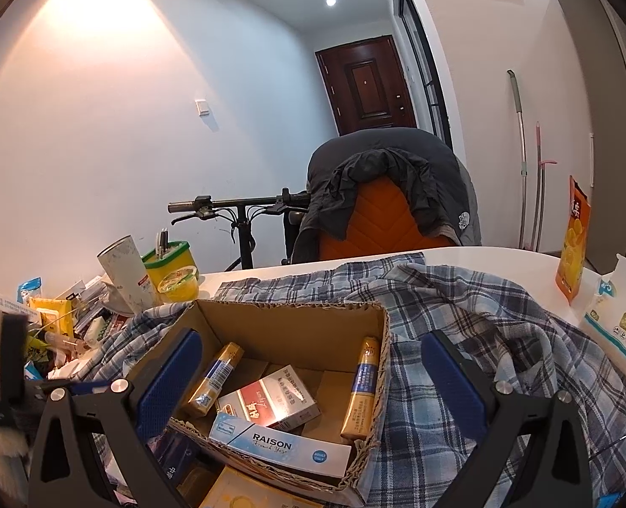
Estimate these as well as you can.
The distance from the camera to the point at <197, 314> is 268mm.
The camera's distance to the point at <215, 284> is greater than its distance to the point at <449, 439> by 362mm.
Between the point at <503, 122> and the point at <469, 445>, the more distant from the lens is the point at <503, 122>.
The photo places the point at <181, 196> at a depth of 1044mm.
The estimated depth of the point at <483, 188> from the camera is 1140mm.
The point at <483, 188> lies at a distance from the point at <449, 439> of about 1367mm.
